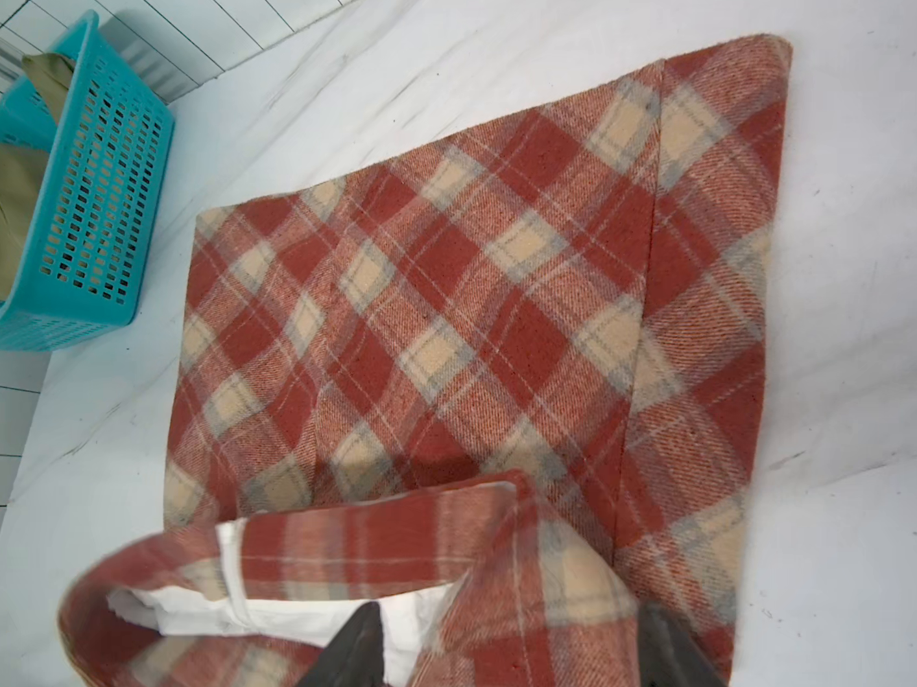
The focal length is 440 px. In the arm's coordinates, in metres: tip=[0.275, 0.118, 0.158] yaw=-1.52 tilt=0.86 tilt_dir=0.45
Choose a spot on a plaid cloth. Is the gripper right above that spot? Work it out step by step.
Plaid cloth: at (476, 326)
Going straight down, the gripper lands at: (629, 570)
Gap right in the image ≈ -0.085 m
Gap up in the image ≈ 0.135 m
Image right, in the arm's axes = (cos(yaw), sin(yaw)) = (cos(-1.52), sin(-1.52)) = (0.051, -0.999)
Image up, in the arm's axes = (-sin(yaw), cos(yaw)) = (0.999, 0.051)
Move = gap right × image right + gap up × image up = -0.085 × (0.051, -0.999) + 0.135 × (0.999, 0.051) = (0.131, 0.092) m
Goal = tip + move = (0.275, 0.118) + (0.131, 0.092) = (0.406, 0.210) m
Length of the move = √(0.131² + 0.092²) = 0.160 m
Lined up (within 0.02 m)? 0.160 ≥ 0.02, so no
